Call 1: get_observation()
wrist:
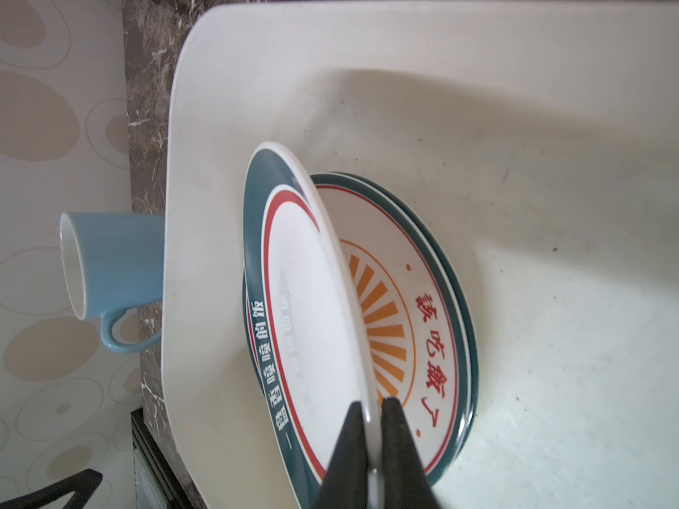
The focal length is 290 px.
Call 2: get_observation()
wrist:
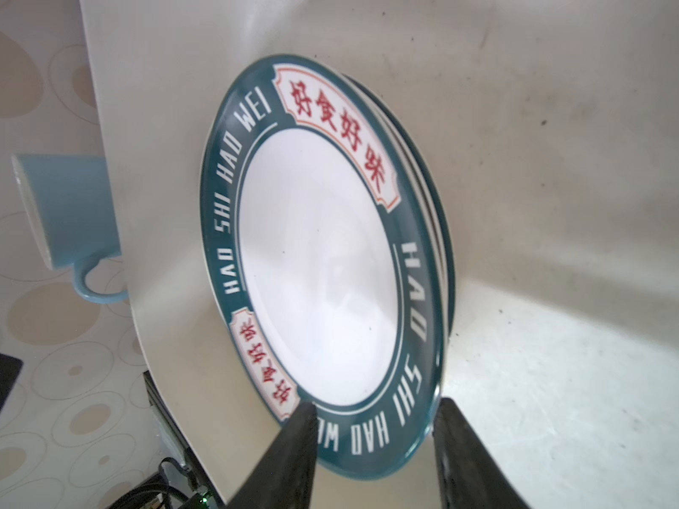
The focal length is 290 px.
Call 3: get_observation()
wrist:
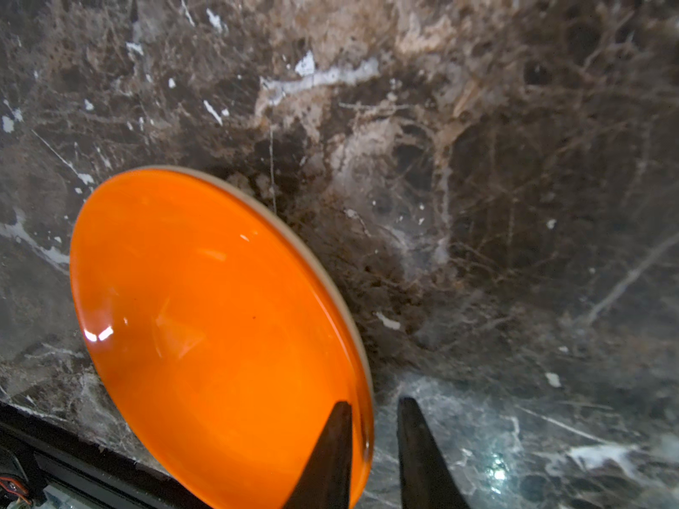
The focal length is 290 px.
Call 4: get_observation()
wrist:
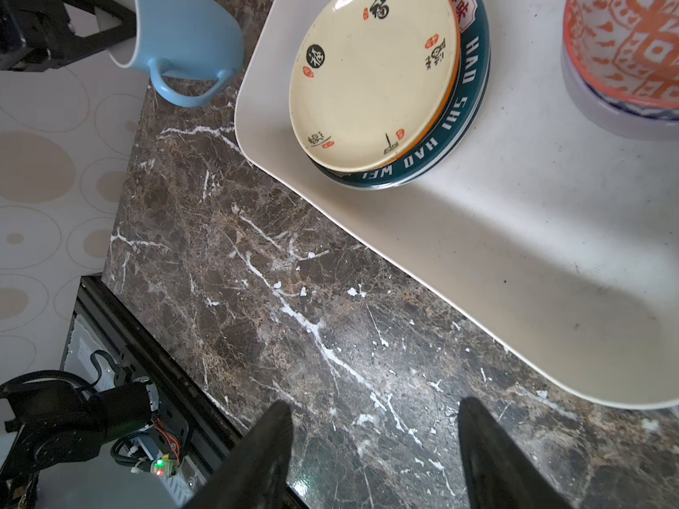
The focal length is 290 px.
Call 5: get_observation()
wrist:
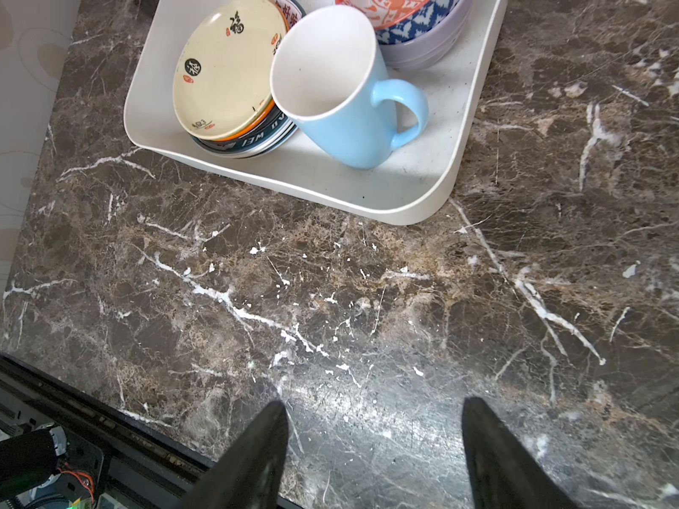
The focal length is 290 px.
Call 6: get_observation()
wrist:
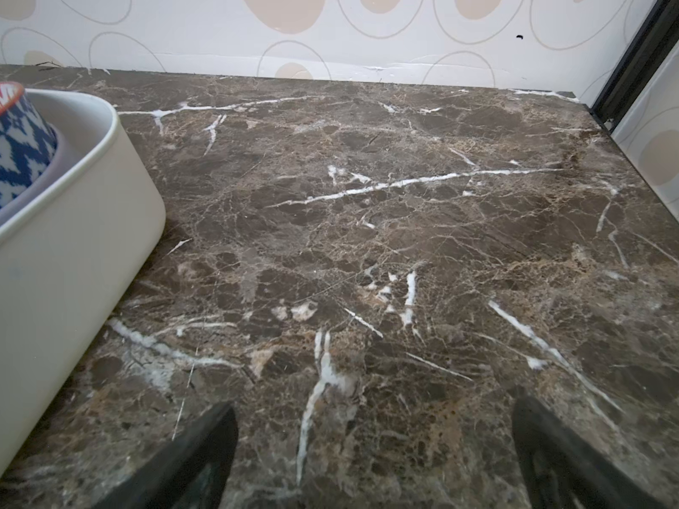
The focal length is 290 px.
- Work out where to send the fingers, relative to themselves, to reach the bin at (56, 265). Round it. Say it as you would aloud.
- left: fifteen centimetres / up: two centimetres / forward: six centimetres
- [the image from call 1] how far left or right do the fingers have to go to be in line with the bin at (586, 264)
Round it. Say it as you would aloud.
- right: eight centimetres
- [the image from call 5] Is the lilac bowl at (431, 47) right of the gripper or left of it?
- right
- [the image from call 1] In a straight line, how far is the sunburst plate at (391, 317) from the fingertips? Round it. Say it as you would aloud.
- five centimetres
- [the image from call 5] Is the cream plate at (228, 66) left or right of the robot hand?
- left
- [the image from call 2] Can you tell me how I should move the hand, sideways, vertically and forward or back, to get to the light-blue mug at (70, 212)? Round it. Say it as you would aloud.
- left: twenty-two centimetres / up: two centimetres / forward: fourteen centimetres
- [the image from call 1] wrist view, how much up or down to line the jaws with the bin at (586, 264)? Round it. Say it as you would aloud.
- up: three centimetres
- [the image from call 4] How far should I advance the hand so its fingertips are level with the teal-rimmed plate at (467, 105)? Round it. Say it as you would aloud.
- seventeen centimetres
